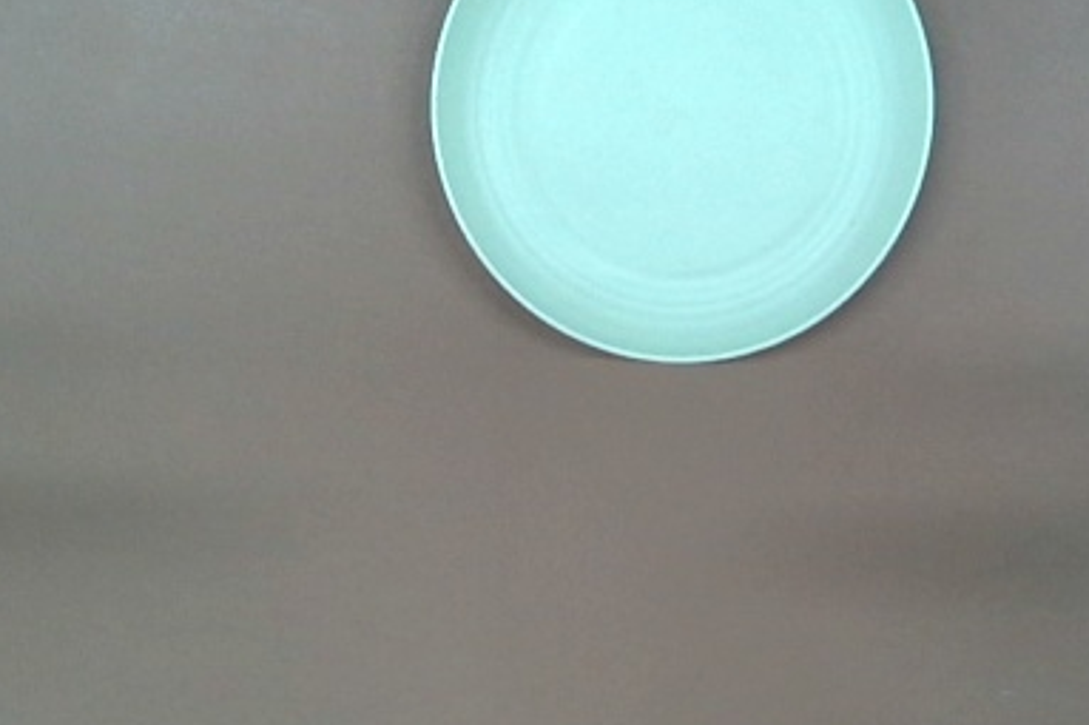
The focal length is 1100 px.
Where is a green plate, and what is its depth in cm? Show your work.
Location: (683, 106)
Edges: (430, 105), (934, 105)
Apparent size = 934 - 430 = 504 px
True size: about 22.5 cm
Depth = focal length * true size / apparent size = 1100 * 22.5 / 504 = 49.1 cm
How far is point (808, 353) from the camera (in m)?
0.543
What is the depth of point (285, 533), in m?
0.571
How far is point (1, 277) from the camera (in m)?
0.541
